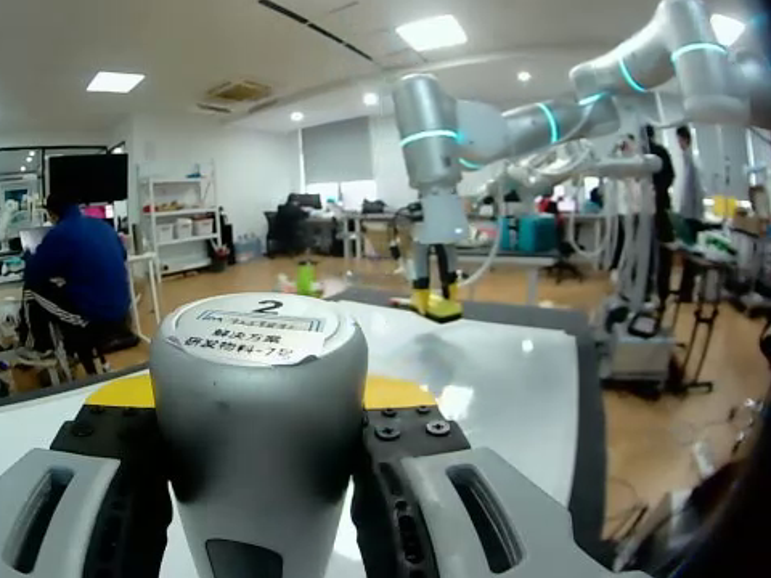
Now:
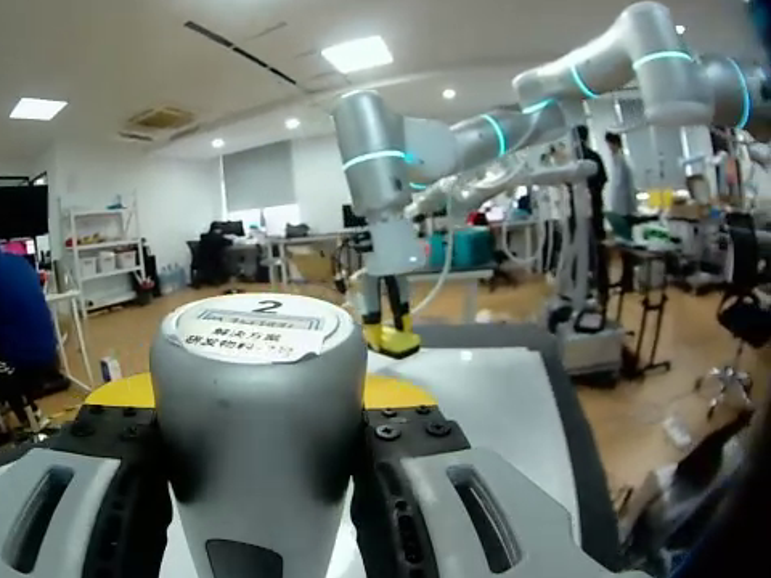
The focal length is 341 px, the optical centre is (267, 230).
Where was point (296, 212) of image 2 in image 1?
[373, 188]
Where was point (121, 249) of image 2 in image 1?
[198, 217]
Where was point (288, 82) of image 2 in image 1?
[364, 58]
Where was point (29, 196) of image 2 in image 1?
[109, 165]
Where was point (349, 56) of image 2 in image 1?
[423, 35]
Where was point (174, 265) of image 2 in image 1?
[250, 235]
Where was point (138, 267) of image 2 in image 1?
[215, 235]
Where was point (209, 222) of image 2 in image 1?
[287, 194]
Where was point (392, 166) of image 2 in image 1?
[444, 144]
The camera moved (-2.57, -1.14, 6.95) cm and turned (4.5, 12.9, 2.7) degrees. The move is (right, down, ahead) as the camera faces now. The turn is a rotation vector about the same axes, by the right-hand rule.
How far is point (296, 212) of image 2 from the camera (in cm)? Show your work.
Same point in image 1: (373, 188)
Lens distortion: small
Corrected for the turn = (373, 188) rotated by (-4.5, -12.9, -2.7) degrees = (291, 213)
Shift in x = 291 − 296 = -5 px, too small to triangulate
Depth by eye ≈ 562.7 cm
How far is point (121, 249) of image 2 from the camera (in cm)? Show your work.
Same point in image 1: (198, 217)
Lens distortion: too large to triangulate
Depth by eye ≈ 480.4 cm
